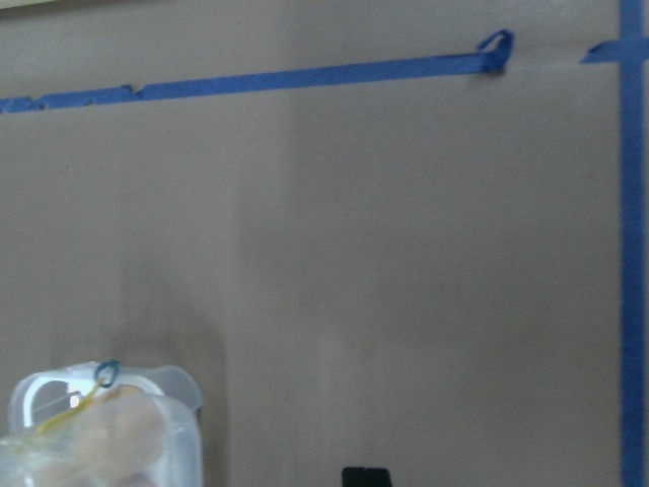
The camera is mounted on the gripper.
Depth comparison between the point at (37, 168) and the point at (481, 435): which is farther?
The point at (37, 168).
What's the depth to the point at (271, 429), in inches? Round it.
10 in.
Could you work out the distance between the point at (443, 281) and the point at (481, 435), in inches? Round it.
3 in.
Give me the depth of the point at (443, 281). [inches] Round it.
9 in.
